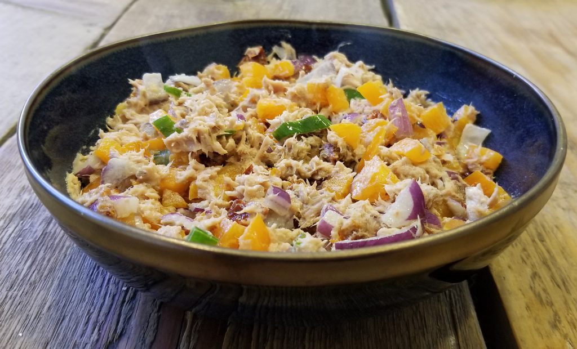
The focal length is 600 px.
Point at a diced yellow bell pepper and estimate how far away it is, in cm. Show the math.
Position in the image: (372, 181)
Endpoints: (355, 199), (386, 166)
Apparent size = sqrt((386 - 355)^2 + (199 - 166)^2) = 45 px
Actual size: about 1.7 cm
Distance from the camera = focal length * actual size / apparent size = 600 * 1.7 / 45 = 22.7 cm
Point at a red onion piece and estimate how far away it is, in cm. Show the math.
Position in the image: (378, 240)
Endpoints: (334, 247), (418, 232)
Apparent size = sqrt((418 - 334)^2 + (247 - 232)^2) = 85 px
Actual size: about 2.8 cm
Distance from the camera = focal length * actual size / apparent size = 600 * 2.8 / 85 = 19.8 cm
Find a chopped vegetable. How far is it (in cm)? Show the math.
Position in the image: (302, 126)
Endpoints: (272, 133), (329, 120)
Apparent size = sqrt((329 - 272)^2 + (133 - 120)^2) = 58 px
Actual size: about 2.4 cm
Distance from the camera = focal length * actual size / apparent size = 600 * 2.4 / 58 = 24.8 cm
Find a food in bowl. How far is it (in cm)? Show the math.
Position in the image: (288, 157)
Endpoints: (80, 153), (499, 164)
Apparent size = sqrt((499 - 80)^2 + (164 - 153)^2) = 419 px
Actual size: about 16.7 cm
Distance from the camera = focal length * actual size / apparent size = 600 * 16.7 / 419 = 23.9 cm
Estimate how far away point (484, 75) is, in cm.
27.6
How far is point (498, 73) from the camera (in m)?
0.269
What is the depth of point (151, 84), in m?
0.275
